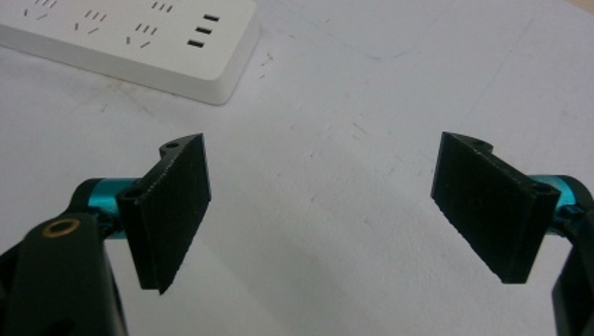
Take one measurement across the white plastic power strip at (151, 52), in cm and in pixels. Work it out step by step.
Physical size ≈ 18.0 cm
Opposite edges: (25, 52), (251, 52)
Apparent size = 251 - 25 = 226 px
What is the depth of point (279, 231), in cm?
19.6
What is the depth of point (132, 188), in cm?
7.4
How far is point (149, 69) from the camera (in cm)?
21.6
